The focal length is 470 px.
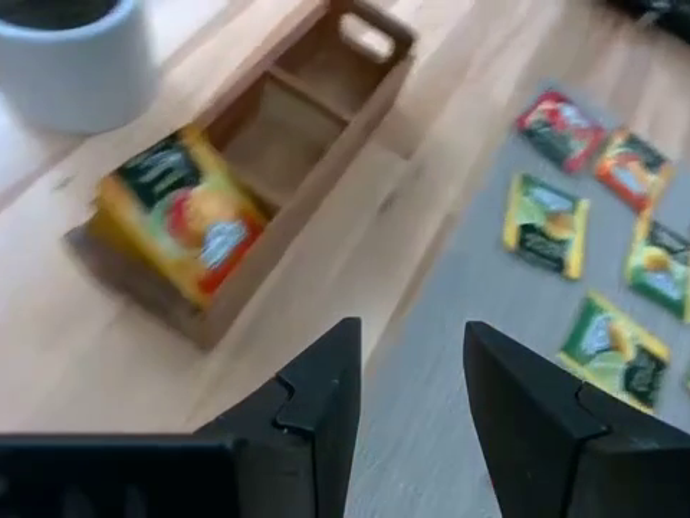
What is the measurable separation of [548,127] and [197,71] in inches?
11.64

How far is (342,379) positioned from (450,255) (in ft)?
0.874

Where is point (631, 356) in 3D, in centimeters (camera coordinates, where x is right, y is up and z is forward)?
(21.1, -7.1, 32.4)

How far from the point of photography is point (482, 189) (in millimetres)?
361

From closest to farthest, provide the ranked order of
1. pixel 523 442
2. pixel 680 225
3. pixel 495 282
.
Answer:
pixel 523 442 → pixel 495 282 → pixel 680 225

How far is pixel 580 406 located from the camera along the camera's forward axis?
0.063m

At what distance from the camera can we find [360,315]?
29.8cm

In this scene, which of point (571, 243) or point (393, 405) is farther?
point (571, 243)

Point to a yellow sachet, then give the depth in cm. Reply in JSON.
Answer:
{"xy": [183, 216], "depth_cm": 23.9}

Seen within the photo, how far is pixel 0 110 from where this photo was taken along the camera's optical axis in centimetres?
30.4

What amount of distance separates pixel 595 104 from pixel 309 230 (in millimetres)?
321

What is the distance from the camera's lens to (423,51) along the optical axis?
0.413 metres

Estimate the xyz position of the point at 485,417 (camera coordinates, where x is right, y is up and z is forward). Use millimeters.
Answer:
(27, -31, 88)

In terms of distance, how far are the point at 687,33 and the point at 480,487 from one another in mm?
564

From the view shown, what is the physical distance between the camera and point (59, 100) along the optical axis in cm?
27.9

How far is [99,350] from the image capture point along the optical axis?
0.260 meters

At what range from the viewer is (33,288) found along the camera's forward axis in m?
0.266

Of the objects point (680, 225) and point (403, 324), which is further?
point (680, 225)
